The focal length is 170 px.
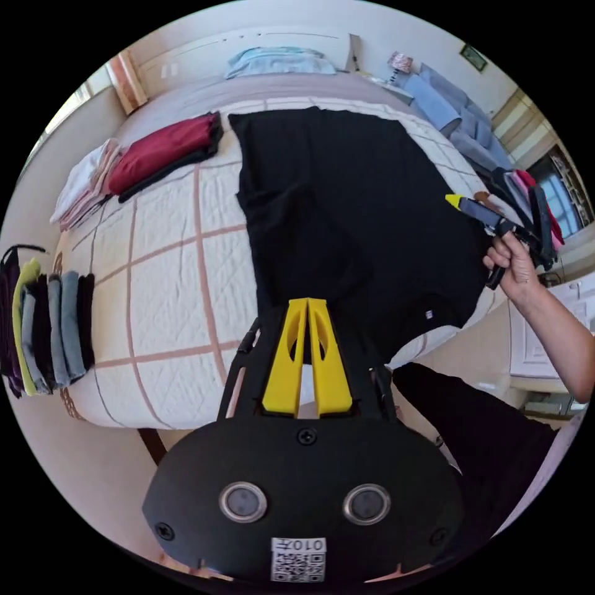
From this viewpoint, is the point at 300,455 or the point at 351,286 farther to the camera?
the point at 351,286

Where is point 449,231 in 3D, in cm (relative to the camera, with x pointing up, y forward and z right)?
(18.7, 32.7, 38.9)

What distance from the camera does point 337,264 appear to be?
291 mm

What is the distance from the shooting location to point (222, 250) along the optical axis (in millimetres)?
281

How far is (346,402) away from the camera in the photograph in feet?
0.206

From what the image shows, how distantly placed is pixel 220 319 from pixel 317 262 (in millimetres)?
184

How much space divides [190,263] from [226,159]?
284 millimetres

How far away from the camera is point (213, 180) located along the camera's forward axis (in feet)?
0.989

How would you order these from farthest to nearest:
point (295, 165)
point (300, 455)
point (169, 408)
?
point (295, 165), point (169, 408), point (300, 455)

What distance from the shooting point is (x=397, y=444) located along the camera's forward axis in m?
0.041

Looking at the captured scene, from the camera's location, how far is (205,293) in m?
0.267

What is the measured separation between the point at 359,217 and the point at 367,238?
47mm

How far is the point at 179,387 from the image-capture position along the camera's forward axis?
243mm

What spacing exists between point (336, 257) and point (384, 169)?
0.993 ft

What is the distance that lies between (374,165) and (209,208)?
0.404m

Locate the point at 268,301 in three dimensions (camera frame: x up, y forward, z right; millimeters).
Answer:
(3, 261, -46)

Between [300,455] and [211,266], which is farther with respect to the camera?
[211,266]

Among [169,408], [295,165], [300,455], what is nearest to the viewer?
[300,455]

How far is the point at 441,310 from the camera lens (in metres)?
0.305

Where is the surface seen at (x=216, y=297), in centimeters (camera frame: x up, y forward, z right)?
(1.0, 26.8, -13.6)

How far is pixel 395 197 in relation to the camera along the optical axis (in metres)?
0.320

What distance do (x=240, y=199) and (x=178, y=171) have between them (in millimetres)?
236
